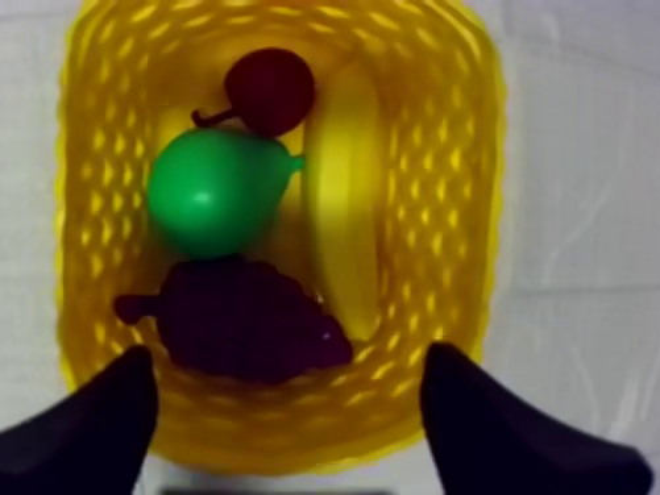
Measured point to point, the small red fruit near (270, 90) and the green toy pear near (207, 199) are 6.2 cm apart.
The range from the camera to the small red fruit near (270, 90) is 23.7 cm.
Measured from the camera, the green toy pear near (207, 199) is 22.3 cm away.
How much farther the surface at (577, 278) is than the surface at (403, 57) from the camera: 9.1 cm.
